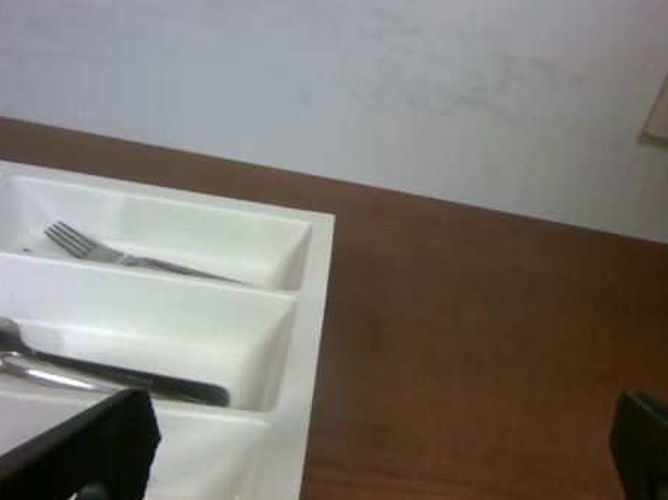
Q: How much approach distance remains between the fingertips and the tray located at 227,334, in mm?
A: Roughly 193 millimeters.
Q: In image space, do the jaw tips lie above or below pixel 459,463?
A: The jaw tips appear above pixel 459,463 in the image.
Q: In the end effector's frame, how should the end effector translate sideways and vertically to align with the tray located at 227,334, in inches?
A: It's 4.1 inches to the left and 4.8 inches down.
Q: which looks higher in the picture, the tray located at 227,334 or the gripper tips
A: The tray located at 227,334 is higher in the picture.
